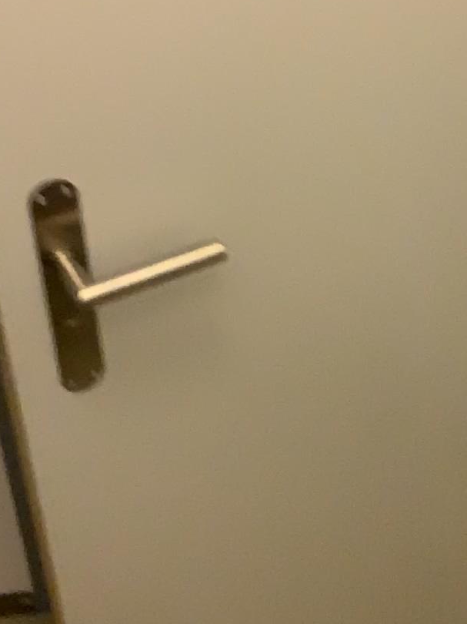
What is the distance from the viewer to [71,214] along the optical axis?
39.3 inches

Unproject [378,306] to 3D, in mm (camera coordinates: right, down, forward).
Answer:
(149, -5, 1265)

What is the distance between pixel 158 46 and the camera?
94cm

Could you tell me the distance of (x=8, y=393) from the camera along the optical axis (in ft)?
3.62

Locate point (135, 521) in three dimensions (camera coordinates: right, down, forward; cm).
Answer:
(-10, 21, 129)

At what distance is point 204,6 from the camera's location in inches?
37.0

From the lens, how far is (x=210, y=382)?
1.21 metres

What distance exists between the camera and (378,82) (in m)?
1.08

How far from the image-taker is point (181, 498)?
4.26ft

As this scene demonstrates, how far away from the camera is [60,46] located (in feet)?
2.95

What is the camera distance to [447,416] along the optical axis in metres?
1.45

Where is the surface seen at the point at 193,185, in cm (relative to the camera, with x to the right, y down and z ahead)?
(-3, -11, 105)
